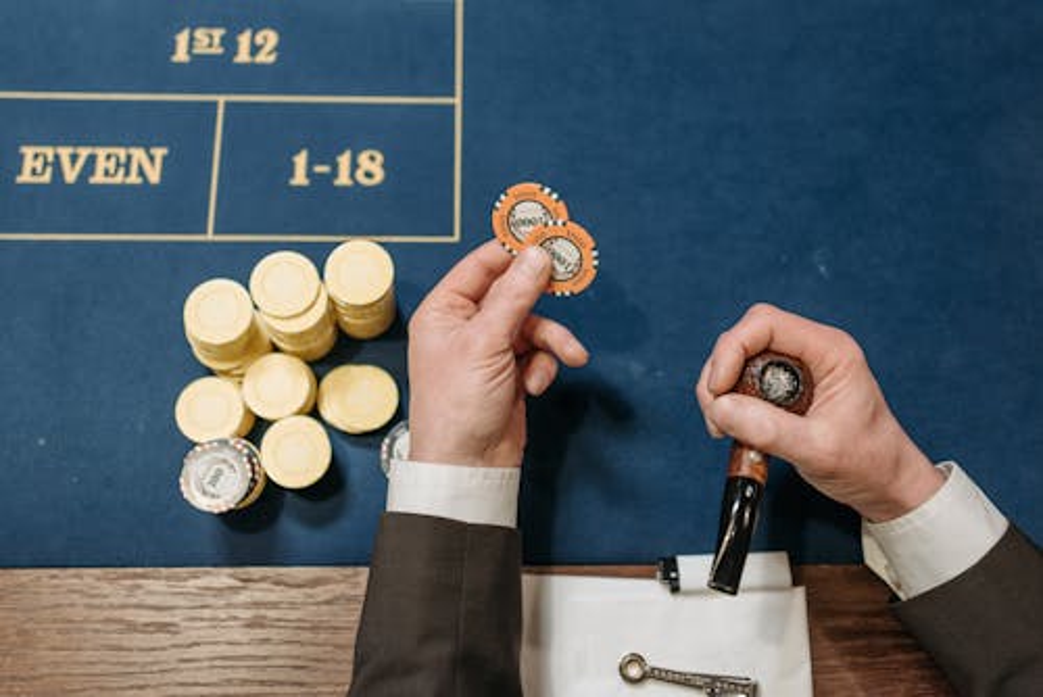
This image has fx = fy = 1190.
> Report the depth value at the white shirt cuff at x=933, y=537.
It's 612 mm away.
> The gold poker chip at x=526, y=213 — depth?
Its depth is about 668 mm.
> I'd like the distance from the camera to the stack of cream poker chip at x=293, y=305.
Depth: 684 mm.
> Who is nearer to the camera, the spot at x=105, y=499 or the tobacco pipe at x=754, y=462?
Going with the tobacco pipe at x=754, y=462.
